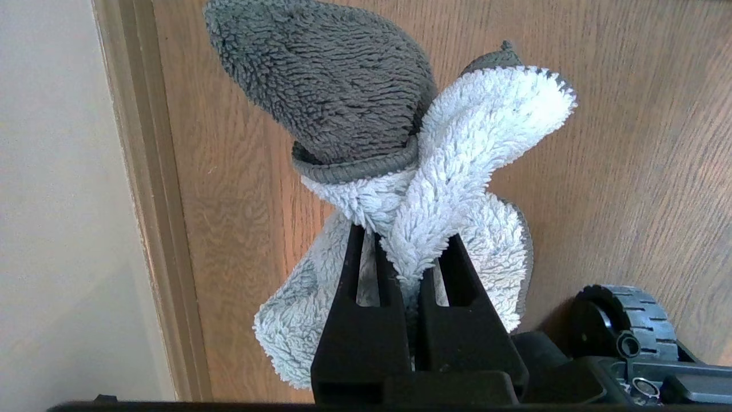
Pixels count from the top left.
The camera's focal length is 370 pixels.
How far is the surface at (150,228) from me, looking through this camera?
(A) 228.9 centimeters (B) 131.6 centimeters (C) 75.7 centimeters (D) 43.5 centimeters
D
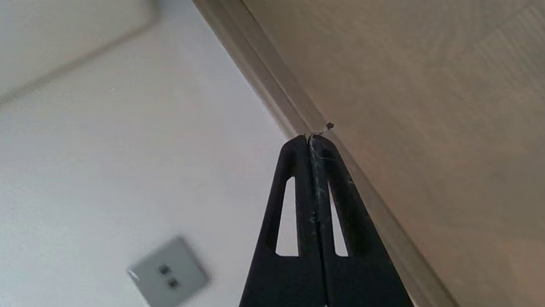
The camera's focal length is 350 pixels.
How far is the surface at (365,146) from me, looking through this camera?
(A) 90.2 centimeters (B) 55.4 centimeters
B
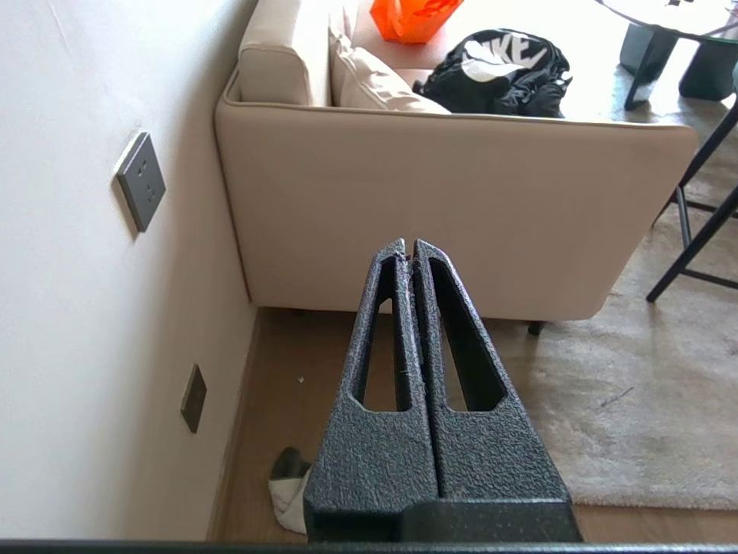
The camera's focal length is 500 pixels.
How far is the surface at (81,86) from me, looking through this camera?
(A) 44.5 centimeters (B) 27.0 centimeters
A
